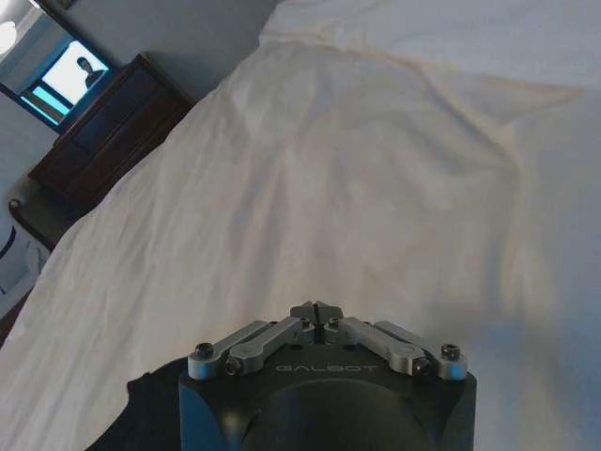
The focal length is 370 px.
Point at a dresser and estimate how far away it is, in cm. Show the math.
Pixel: (138, 108)
Edge pixels: (56, 197), (165, 79)
Span in the image = sqrt((165 - 56)^2 + (197 - 79)^2) = 161 px
Actual span: about 116.5 cm
Distance from the camera = focal length * actual span / span in the image = 370 * 116.5 / 161 = 267.7 cm
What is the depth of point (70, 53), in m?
2.650
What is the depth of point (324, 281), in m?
0.326
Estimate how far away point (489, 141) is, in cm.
30.7
